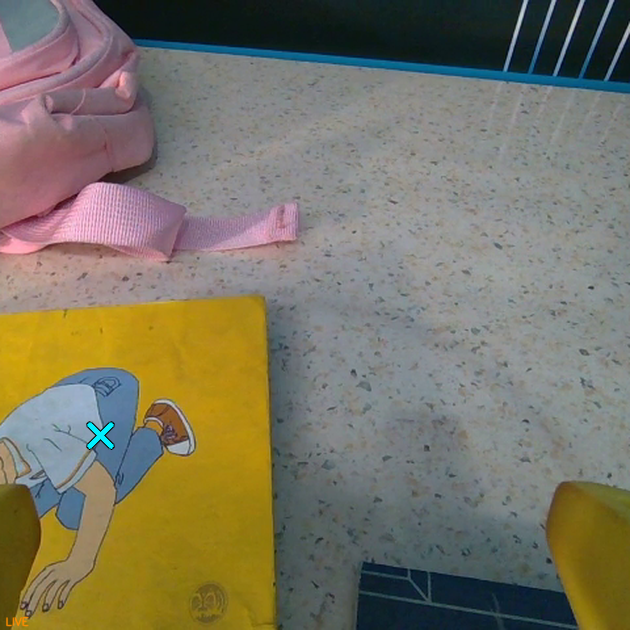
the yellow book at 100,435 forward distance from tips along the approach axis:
0.063 m
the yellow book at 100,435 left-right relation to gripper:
left
